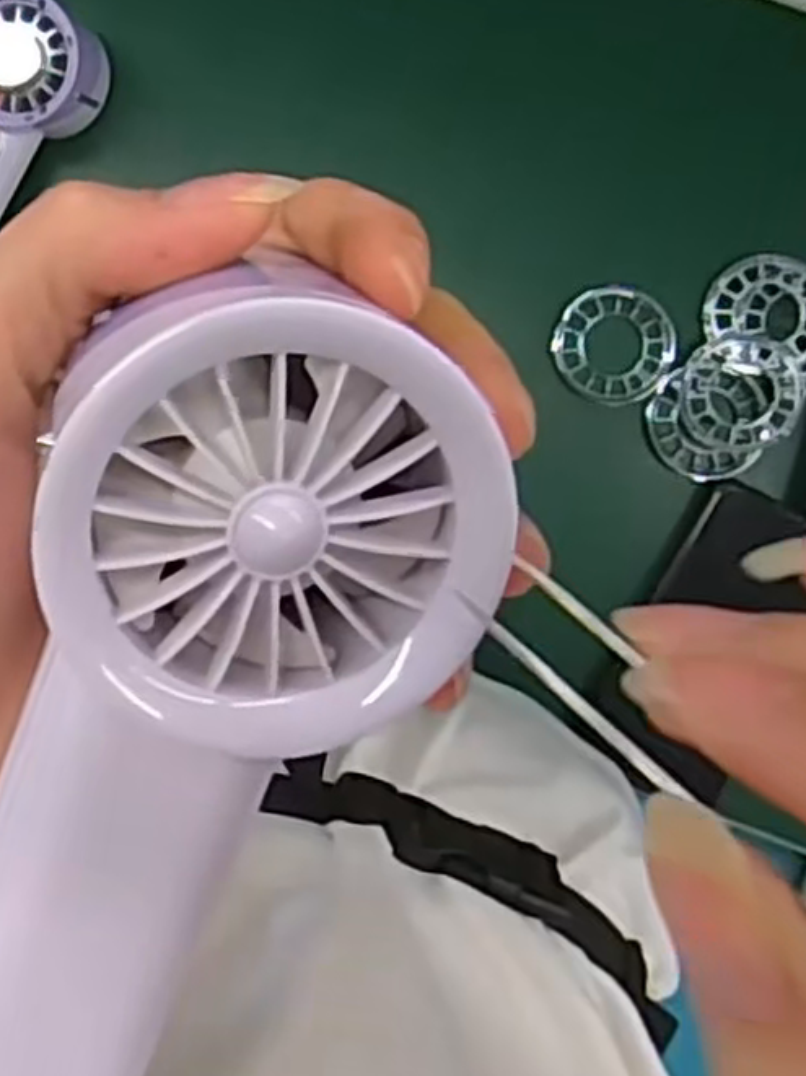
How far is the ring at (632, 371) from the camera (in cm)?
57.7
